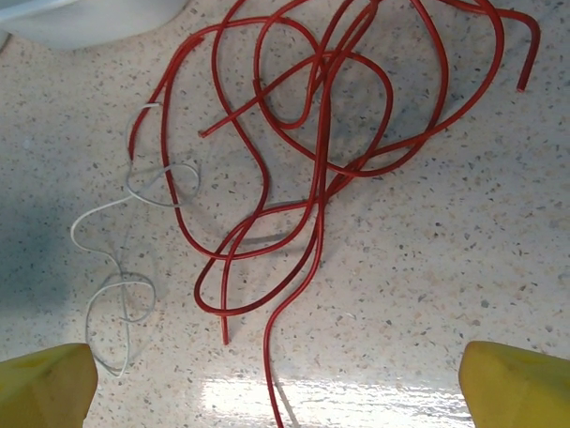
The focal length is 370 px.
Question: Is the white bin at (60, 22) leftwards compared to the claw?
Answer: Yes

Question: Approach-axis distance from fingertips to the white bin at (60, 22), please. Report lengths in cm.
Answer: Around 17.1 cm

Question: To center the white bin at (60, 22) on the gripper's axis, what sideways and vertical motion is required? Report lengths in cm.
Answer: Left 12.4 cm, up 8.5 cm

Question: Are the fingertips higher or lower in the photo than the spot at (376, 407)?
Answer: Higher

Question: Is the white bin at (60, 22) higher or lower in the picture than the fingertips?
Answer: Higher

